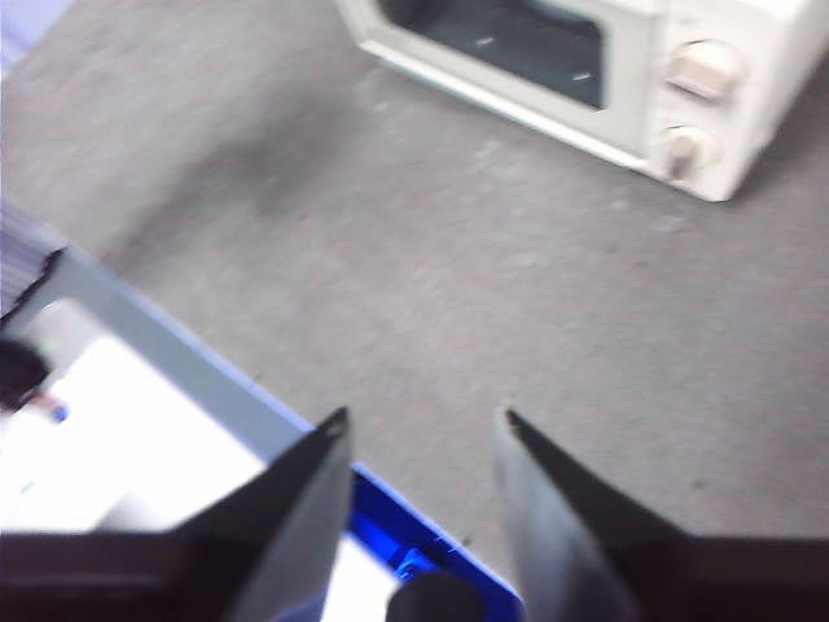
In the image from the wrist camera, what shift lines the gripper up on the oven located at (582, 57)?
107 millimetres right, then 87 millimetres up

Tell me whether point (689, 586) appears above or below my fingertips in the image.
below

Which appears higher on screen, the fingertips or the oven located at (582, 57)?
the oven located at (582, 57)

